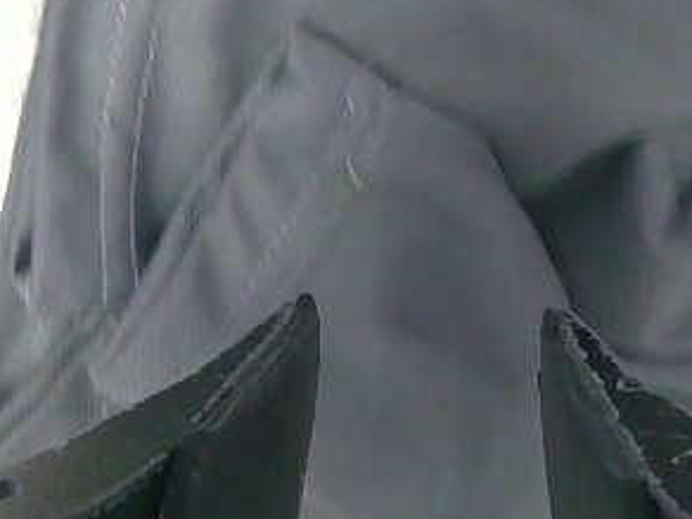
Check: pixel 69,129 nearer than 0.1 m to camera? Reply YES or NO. NO.
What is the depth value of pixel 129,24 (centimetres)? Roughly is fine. 18 cm.
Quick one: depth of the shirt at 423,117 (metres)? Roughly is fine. 0.19 m.
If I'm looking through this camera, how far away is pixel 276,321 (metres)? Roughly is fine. 0.14 m.
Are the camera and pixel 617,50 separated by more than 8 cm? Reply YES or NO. YES.
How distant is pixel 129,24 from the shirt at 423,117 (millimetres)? 59 mm.
